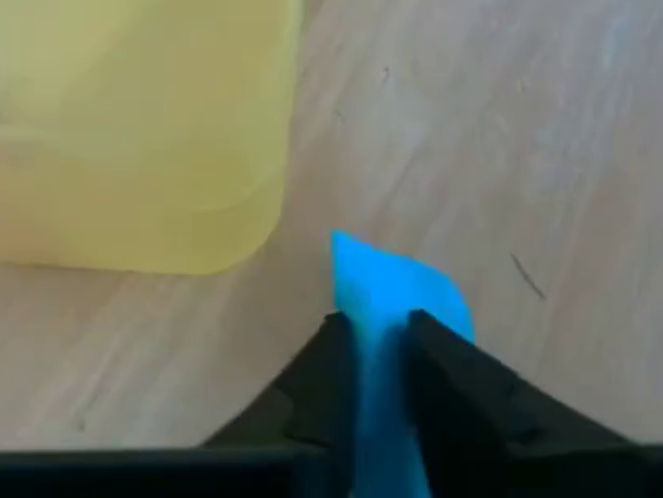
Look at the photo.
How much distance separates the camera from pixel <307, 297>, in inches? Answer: roughly 3.5 in
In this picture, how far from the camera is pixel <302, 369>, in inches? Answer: roughly 3.1 in
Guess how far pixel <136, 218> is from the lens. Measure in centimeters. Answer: roughly 9.0 cm
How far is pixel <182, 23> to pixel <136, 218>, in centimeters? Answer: roughly 4.1 cm
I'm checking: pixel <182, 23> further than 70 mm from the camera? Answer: yes
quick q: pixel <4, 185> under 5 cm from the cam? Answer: no
